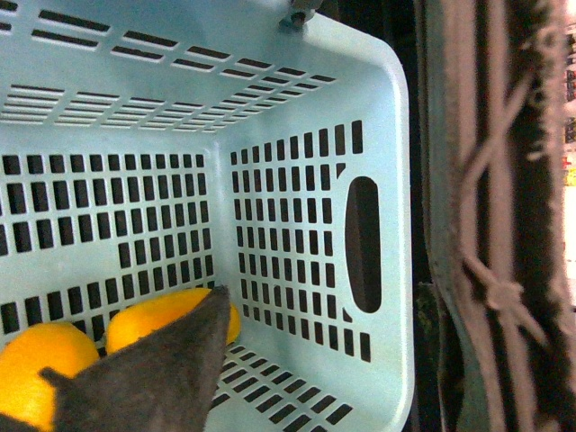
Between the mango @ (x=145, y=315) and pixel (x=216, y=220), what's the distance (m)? 0.115
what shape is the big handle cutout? It's a long, narrow oval.
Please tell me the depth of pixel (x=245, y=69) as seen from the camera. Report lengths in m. 0.195
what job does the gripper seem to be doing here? handling fruit in a basket
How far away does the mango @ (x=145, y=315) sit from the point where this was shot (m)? 0.284
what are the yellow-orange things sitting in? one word basket
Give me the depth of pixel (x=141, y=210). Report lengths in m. 0.309
